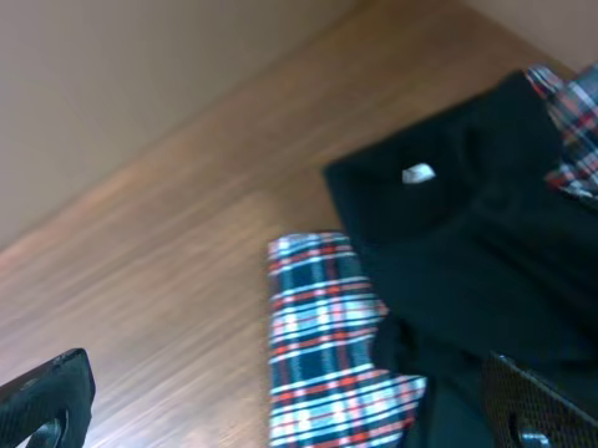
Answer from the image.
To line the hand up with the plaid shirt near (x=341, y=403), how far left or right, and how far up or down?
right: 1 inch, down: 7 inches
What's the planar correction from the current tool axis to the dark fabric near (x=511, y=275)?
right: 6 inches; down: 3 inches
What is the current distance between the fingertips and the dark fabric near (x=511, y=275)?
9 inches
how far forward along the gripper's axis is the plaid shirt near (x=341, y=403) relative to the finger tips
6 inches
